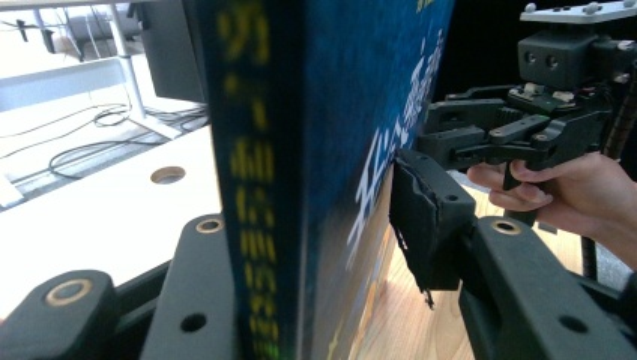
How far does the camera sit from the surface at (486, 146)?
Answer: Its depth is about 19.3 centimeters.
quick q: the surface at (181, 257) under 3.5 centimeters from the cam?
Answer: No.
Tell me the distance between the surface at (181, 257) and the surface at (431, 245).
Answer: The distance is about 5.9 centimeters.
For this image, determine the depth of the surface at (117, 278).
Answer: 32.9 centimeters from the camera.
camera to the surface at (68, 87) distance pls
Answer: Roughly 163.0 centimeters.
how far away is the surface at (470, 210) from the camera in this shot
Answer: That's 8.0 centimeters.
